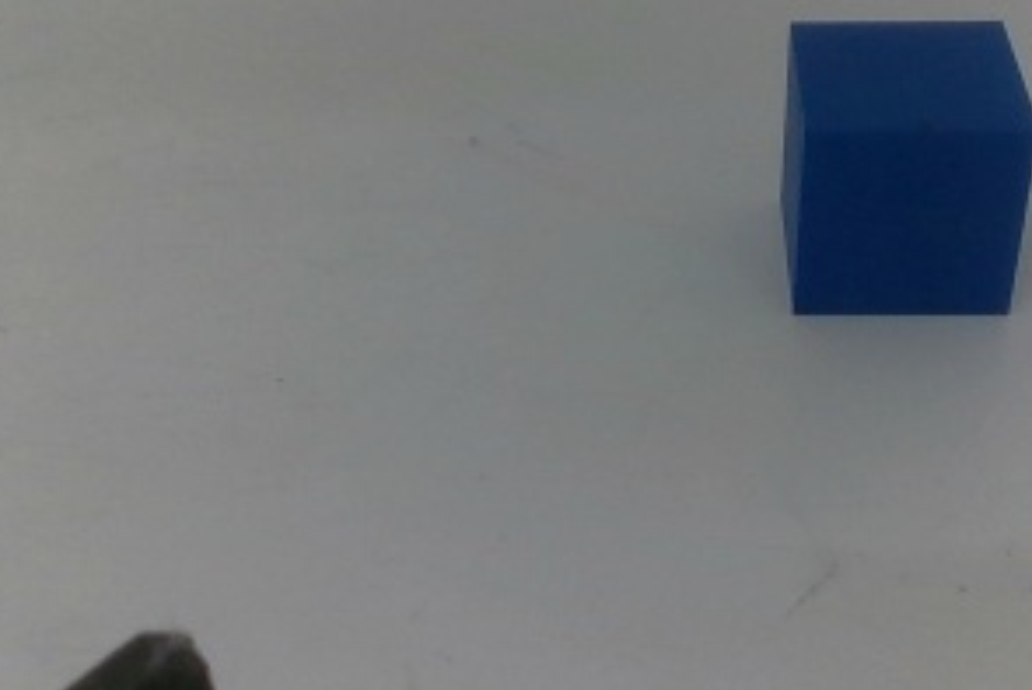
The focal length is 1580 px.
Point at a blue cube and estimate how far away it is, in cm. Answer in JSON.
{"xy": [907, 162], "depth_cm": 34.6}
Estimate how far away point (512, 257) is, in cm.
39.2
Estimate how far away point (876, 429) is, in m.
0.34
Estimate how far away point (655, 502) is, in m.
0.33
